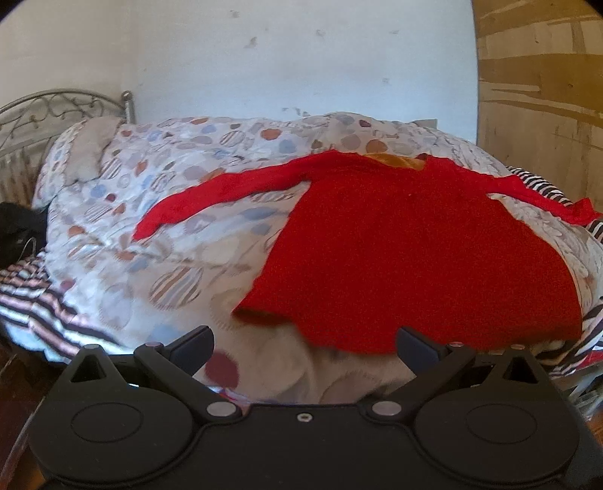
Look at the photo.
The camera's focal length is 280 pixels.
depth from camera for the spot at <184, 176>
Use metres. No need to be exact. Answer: Depth: 0.61 metres.
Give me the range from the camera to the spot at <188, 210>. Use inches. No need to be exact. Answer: Close to 20 inches.
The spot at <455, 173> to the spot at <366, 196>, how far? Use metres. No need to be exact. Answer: roughly 0.29 metres
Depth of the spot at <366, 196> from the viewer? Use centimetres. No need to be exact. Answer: I'd estimate 48 centimetres.
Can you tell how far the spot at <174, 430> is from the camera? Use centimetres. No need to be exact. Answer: Its depth is about 5 centimetres.
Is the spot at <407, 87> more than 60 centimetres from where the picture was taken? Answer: Yes
